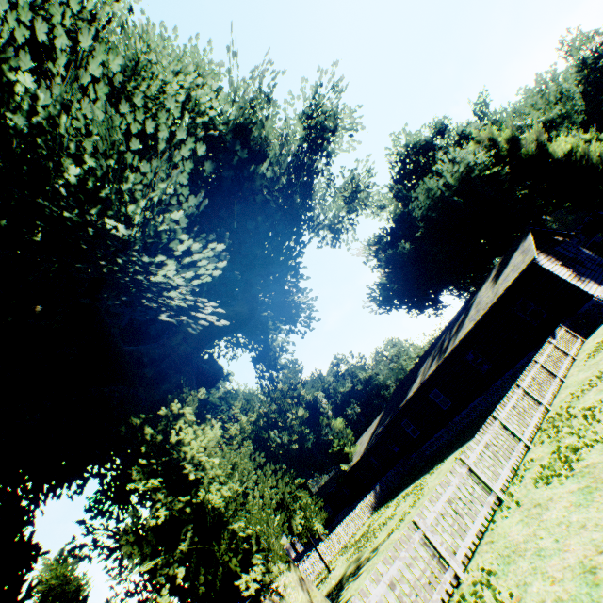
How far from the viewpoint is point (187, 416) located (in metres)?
8.13

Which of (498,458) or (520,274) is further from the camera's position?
(520,274)

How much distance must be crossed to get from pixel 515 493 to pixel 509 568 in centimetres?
281

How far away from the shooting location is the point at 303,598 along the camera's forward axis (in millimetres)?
9602

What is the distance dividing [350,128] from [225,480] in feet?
77.5

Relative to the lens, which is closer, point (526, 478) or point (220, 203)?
point (526, 478)

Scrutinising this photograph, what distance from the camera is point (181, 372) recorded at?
48.7 feet

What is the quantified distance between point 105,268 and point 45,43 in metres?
11.6

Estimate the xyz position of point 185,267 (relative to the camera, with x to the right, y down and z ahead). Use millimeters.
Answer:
(-5650, -1670, 14641)

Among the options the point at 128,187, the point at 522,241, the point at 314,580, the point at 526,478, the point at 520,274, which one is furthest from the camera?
the point at 314,580

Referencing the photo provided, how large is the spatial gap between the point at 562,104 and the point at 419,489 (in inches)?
1477

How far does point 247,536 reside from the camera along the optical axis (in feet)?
25.7

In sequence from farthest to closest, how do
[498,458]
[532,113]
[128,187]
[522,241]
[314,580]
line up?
[532,113] → [314,580] → [522,241] → [128,187] → [498,458]

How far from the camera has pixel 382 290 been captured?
1487 inches

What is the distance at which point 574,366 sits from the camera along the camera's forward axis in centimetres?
1321

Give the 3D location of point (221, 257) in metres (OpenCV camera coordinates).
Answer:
(-4.02, -2.21, 15.23)

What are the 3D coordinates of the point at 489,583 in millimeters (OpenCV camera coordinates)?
(3329, 4998, 5340)

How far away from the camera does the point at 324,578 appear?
741 inches

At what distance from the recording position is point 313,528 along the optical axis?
2103 centimetres

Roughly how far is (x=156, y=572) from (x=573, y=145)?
3406 centimetres

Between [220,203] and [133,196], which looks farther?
[220,203]

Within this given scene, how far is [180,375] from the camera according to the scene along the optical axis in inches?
578

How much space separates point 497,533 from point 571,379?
847cm
